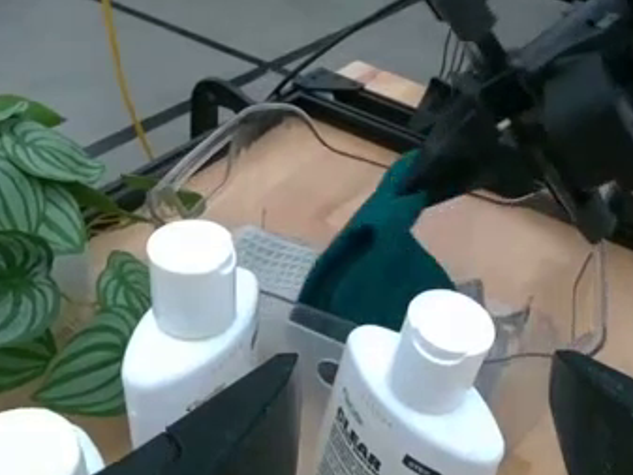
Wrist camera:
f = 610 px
The distance between the lens and pixel (541, 179) is 341 mm.
The distance between the lens and pixel (395, 149) is 636 mm.
The distance between the lens and pixel (496, 397) is 394 mm.
The distance between the lens and pixel (615, 299) is 491 mm.
The distance between the lens and pixel (585, 284) is 501 mm.
The distance between the lens and pixel (154, 62) is 2752 mm.
